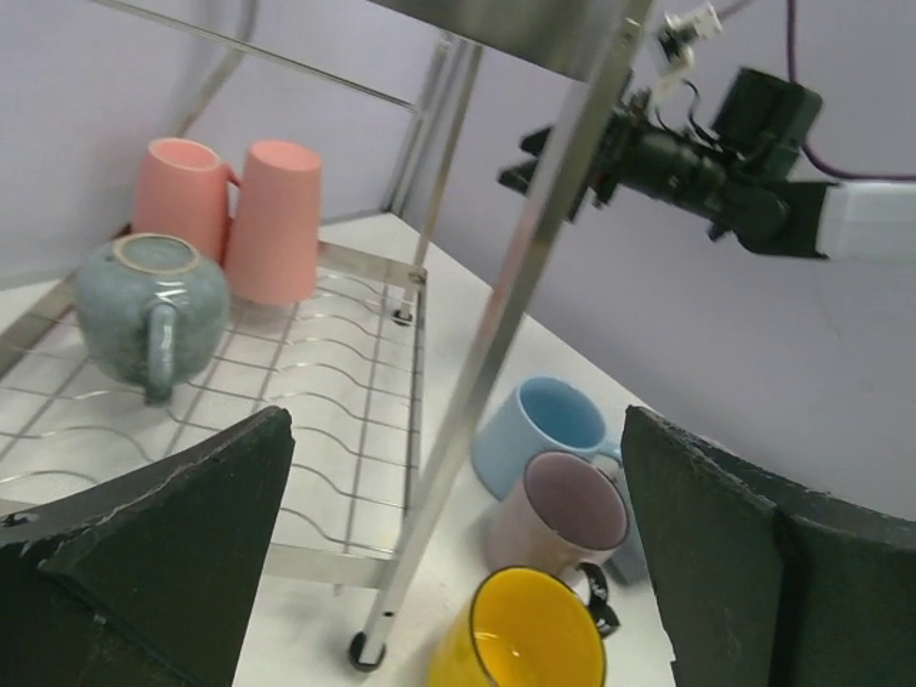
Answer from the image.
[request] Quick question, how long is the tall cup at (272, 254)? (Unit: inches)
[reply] 5.7in
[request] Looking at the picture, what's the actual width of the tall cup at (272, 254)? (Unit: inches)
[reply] 2.8in
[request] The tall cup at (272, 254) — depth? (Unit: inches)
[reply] 19.5in
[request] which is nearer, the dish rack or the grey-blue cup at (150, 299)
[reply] The grey-blue cup
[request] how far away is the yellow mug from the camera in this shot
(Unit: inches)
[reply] 14.8in
